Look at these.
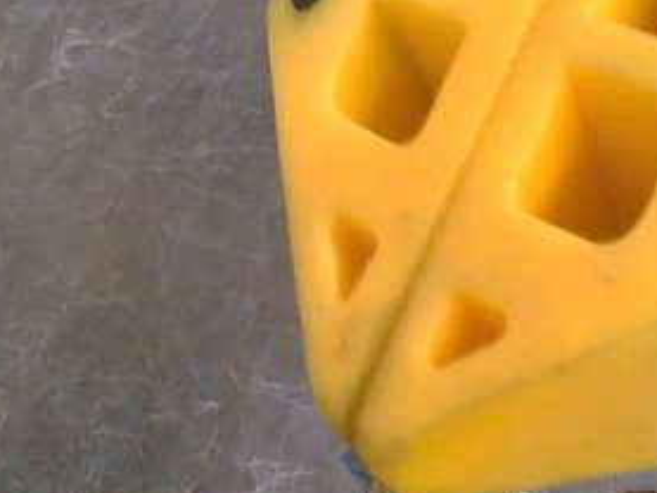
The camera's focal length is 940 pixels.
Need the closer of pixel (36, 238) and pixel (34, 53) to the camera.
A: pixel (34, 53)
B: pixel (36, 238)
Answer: B
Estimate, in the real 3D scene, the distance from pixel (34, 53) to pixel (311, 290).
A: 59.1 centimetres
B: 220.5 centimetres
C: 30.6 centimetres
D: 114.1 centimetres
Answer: C
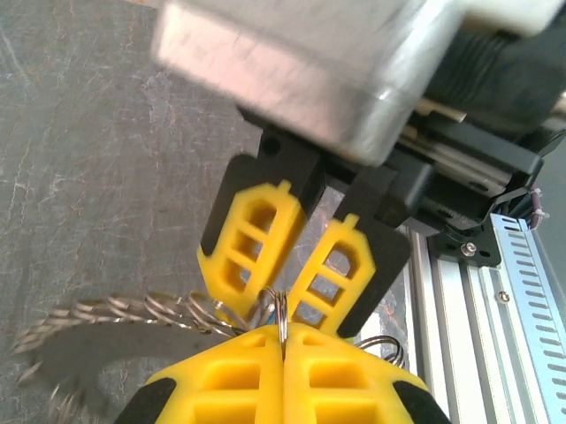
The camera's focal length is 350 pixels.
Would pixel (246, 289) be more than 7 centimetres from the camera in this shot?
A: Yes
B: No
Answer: A
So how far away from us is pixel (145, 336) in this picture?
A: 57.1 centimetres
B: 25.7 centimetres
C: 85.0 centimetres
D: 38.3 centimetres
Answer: B
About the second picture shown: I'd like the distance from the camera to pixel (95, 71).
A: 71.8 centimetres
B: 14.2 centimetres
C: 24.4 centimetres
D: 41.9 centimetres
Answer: D
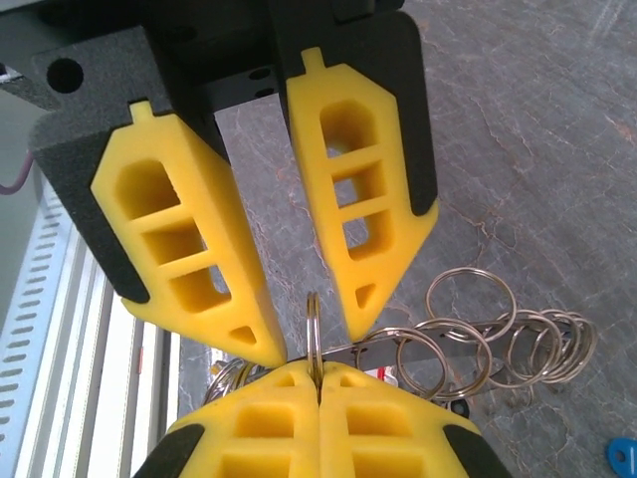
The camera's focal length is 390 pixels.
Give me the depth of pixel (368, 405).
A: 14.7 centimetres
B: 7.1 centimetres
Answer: B
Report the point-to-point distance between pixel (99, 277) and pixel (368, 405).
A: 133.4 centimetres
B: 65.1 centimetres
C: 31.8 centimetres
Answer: C
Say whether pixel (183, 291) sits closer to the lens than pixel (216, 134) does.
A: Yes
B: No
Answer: A
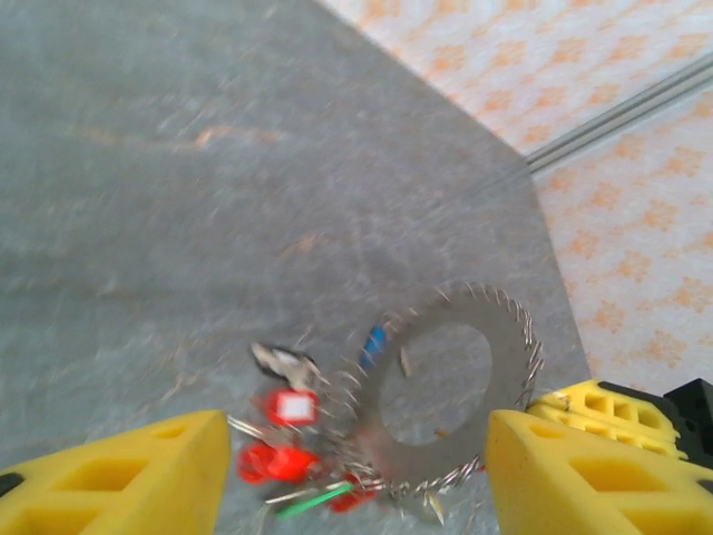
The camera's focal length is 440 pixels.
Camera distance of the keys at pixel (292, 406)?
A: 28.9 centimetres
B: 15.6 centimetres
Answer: A
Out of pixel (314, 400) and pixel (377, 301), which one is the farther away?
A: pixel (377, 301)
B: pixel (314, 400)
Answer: A
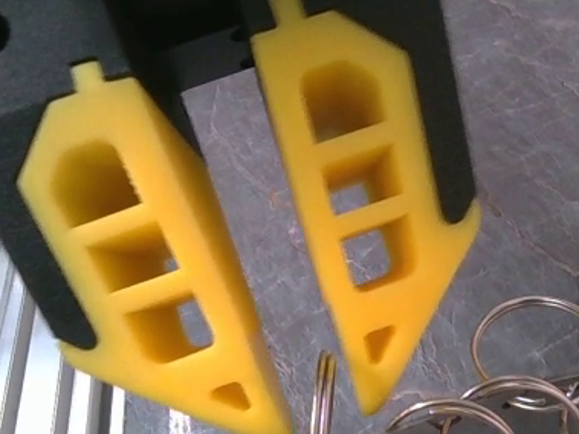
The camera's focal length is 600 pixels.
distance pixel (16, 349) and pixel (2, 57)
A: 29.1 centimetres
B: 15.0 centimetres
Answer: A
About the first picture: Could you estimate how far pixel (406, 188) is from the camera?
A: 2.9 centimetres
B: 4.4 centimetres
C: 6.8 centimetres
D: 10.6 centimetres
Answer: C
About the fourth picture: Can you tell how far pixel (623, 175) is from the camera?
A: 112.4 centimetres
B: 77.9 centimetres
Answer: B
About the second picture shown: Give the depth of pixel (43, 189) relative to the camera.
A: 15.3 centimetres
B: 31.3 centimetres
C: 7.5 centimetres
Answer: B
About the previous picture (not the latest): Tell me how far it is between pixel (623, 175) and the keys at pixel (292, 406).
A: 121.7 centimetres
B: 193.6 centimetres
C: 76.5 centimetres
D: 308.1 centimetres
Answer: C
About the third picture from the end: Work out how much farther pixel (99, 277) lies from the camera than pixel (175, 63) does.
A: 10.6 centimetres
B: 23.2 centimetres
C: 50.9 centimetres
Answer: B
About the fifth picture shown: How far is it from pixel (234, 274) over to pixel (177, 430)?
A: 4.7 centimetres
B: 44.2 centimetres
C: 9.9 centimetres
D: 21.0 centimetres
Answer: D
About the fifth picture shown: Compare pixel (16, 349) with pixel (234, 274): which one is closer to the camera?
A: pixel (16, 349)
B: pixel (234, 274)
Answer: B
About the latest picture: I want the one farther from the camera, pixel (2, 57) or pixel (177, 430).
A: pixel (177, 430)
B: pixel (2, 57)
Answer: A
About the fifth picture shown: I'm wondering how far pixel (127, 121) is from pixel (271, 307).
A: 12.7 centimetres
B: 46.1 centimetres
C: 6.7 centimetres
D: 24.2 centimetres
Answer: D
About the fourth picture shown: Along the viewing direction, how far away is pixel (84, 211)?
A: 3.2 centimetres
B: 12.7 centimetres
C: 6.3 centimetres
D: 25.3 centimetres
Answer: D
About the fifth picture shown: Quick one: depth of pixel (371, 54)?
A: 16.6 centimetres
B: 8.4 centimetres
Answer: B
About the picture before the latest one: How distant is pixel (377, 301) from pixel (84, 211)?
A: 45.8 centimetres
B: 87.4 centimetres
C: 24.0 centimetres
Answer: C
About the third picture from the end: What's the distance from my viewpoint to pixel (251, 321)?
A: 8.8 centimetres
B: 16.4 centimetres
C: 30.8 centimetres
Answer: A
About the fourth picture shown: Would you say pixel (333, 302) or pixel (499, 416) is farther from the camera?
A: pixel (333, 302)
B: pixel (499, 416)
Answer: A
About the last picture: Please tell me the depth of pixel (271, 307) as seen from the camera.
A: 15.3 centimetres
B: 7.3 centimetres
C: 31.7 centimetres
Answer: C
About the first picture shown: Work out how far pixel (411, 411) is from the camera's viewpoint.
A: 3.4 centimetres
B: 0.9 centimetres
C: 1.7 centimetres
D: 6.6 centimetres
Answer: D
